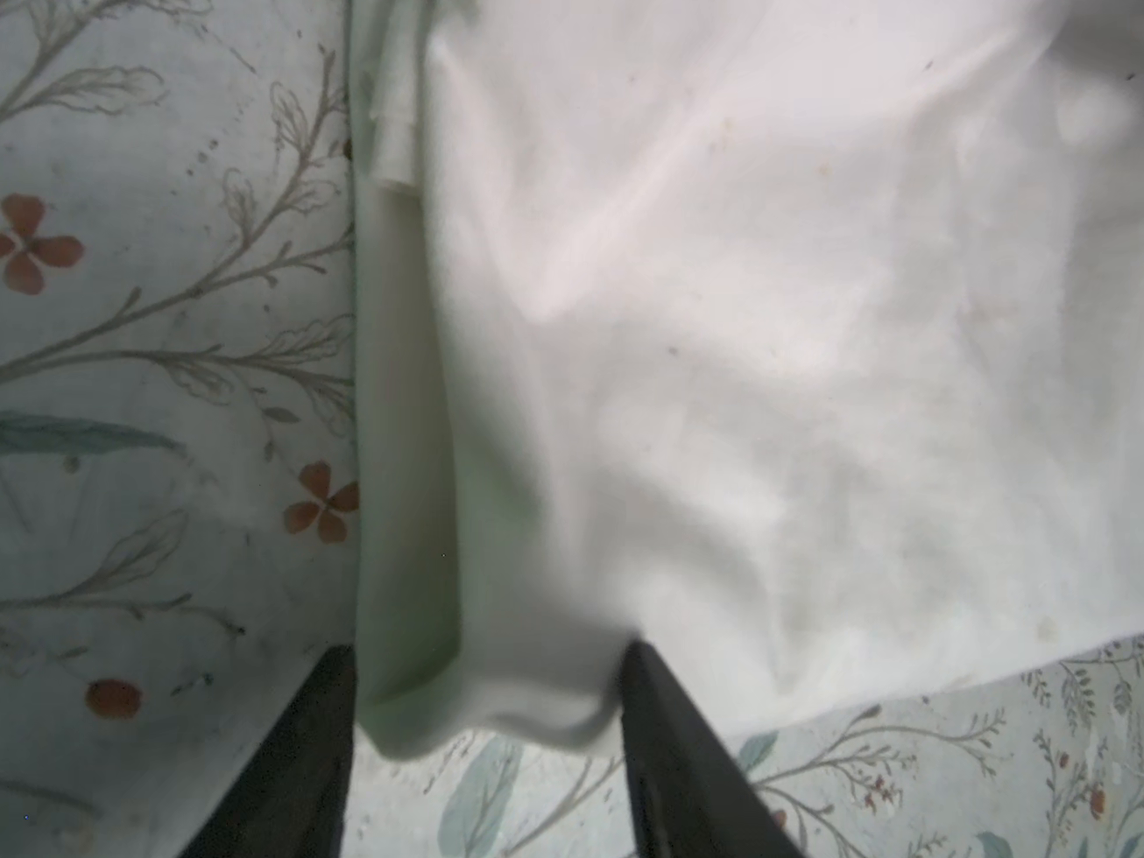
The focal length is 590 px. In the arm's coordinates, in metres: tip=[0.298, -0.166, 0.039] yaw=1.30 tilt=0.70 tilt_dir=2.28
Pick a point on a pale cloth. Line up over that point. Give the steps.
Pale cloth: pixel (780, 406)
Spot straight below the gripper: (480, 685)
Offset right in the picture ≈ 0.065 m
Offset up in the picture ≈ 0.041 m
Picture right, in the arm's axes = (cos(yaw), sin(yaw)) = (cos(1.30), sin(1.30)) = (0.267, 0.964)
Picture up, in the arm's axes = (-sin(yaw), cos(yaw)) = (-0.964, 0.267)
Move = offset right × picture right + offset up × picture up = 0.065 × (0.267, 0.964) + 0.041 × (-0.964, 0.267) = (-0.022, 0.074) m
Goal = tip + move = (0.298, -0.166) + (-0.022, 0.074) = (0.276, -0.092) m
Distance to move = √((-0.022)² + 0.074²) = 0.077 m
Lined up to begin with (within 0.02 m)? 0.077 ≥ 0.02, so no
